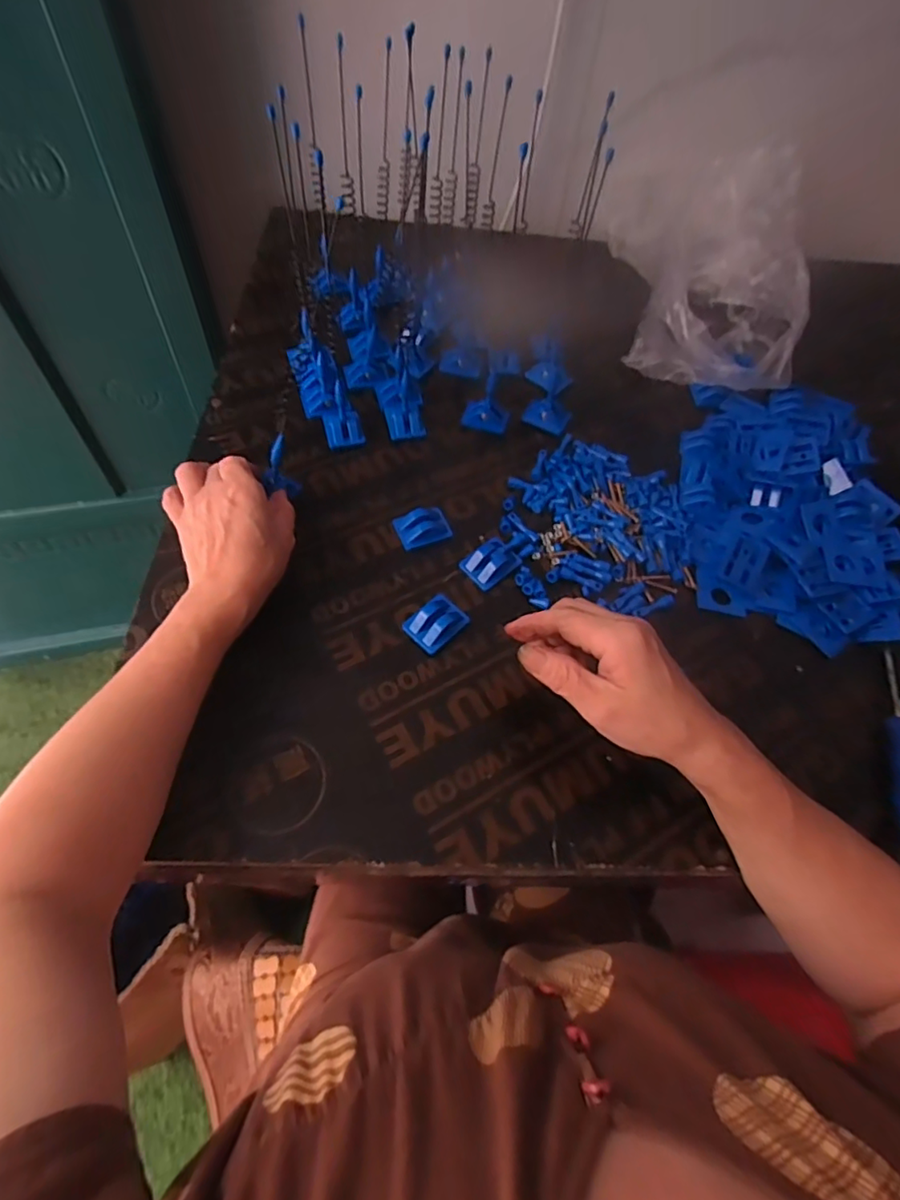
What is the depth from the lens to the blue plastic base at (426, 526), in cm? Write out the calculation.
Opposite edges: (398, 538), (446, 518)
True size parallel to the image plane ~ 4.5 cm
Apparent size = sqrt((446 - 398)**2 + (538 - 518)**2) = 52 px
Focal length ~ 570 px
Distance from the camera = focal length * true size / apparent size = 570 * 4.5 / 52 = 49.3 cm
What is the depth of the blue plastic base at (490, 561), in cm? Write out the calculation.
Opposite edges: (469, 579), (510, 546)
True size parallel to the image plane ~ 4.4 cm
Apparent size = sqrt((510 - 469)**2 + (579 - 546)**2) = 53 px
Distance from the camera = focal length * true size / apparent size = 570 * 4.4 / 53 = 47.3 cm
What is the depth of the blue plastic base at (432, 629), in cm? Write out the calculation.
Opposite edges: (414, 643), (456, 605)
True size parallel to the image plane ~ 4.4 cm
Apparent size = sqrt((456 - 414)**2 + (643 - 605)**2) = 57 px
Distance from the camera = focal length * true size / apparent size = 570 * 4.4 / 57 = 44.0 cm
